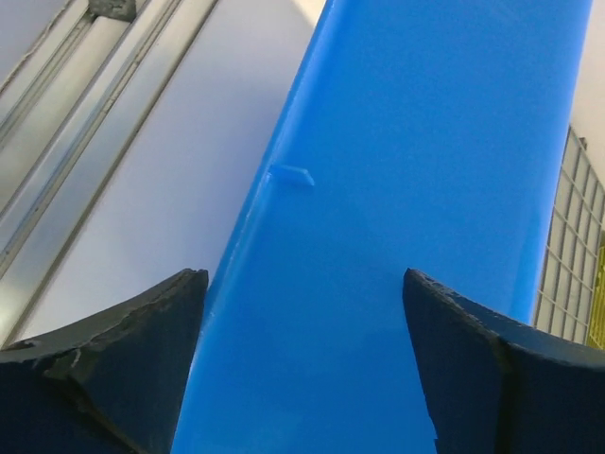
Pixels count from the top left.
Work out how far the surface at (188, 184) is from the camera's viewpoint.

I'd say 30.1 cm.

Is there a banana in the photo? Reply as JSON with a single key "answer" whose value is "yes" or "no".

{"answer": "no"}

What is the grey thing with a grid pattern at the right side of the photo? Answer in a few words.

A wire mesh panel

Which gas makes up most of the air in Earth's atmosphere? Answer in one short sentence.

Nitrogen makes up most of Earth's atmosphere.

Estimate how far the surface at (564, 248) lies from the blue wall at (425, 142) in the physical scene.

About 42.7 cm.

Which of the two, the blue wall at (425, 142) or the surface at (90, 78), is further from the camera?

The more distant is the surface at (90, 78).

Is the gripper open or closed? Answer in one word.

Open

